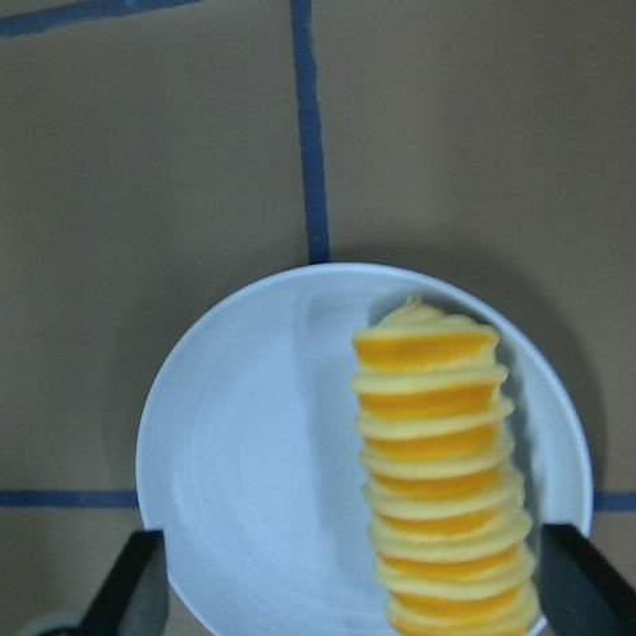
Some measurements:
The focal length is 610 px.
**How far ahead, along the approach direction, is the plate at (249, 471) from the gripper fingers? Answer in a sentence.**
Along the gripper's pointing direction, the plate at (249, 471) lies ahead of the fingertips by 143 millimeters.

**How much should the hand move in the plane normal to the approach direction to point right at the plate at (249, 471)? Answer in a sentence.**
It's 40 millimeters left and 31 millimeters down in the gripper's frame.

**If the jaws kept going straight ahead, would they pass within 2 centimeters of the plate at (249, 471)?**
no

